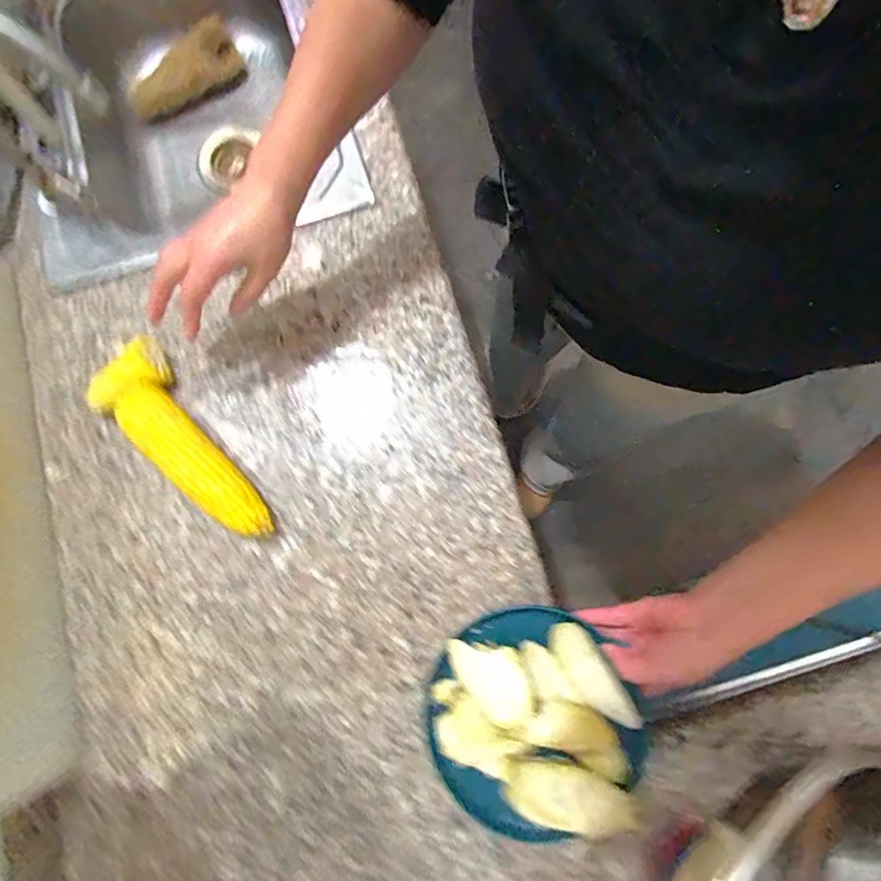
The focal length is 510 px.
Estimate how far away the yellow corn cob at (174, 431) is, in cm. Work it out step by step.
Edges: (122, 344), (256, 537)
Physical size ≈ 25.0 cm
Size in pixels = sqrt((256 - 122)^2 + (537 - 344)^2) = 235 px
Distance from the camera = focal length * physical size / size in pixels = 510 * 25.0 / 235 = 54.3 cm
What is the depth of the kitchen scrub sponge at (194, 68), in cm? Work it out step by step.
Edges: (128, 102), (235, 45)
Physical size ≈ 18.7 cm
Size in pixels = sqrt((235 - 128)^2 + (102 - 45)^2) = 121 px
Distance from the camera = focal length * physical size / size in pixels = 510 * 18.7 / 121 = 78.8 cm
